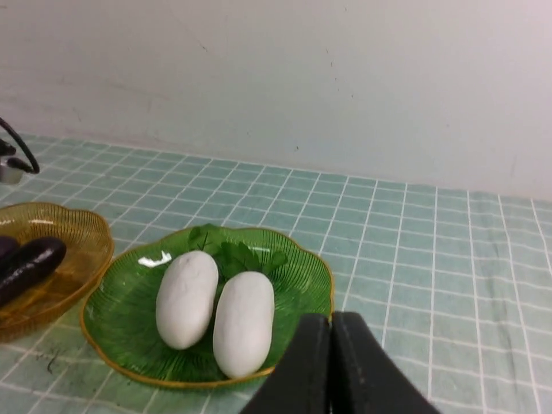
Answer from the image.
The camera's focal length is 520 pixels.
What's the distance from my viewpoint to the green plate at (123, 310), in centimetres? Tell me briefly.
The camera is 57.1 centimetres from the green plate at (123, 310).
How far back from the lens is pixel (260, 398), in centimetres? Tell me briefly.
It's roughly 8.1 centimetres from the lens.
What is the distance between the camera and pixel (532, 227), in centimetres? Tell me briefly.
It's about 72.6 centimetres away.
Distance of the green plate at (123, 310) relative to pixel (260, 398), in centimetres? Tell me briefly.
That's roughly 52.2 centimetres.
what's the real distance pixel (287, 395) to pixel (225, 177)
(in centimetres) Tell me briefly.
Around 80.3 centimetres, point to point.
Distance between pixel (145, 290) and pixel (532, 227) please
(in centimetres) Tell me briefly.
Approximately 53.4 centimetres.
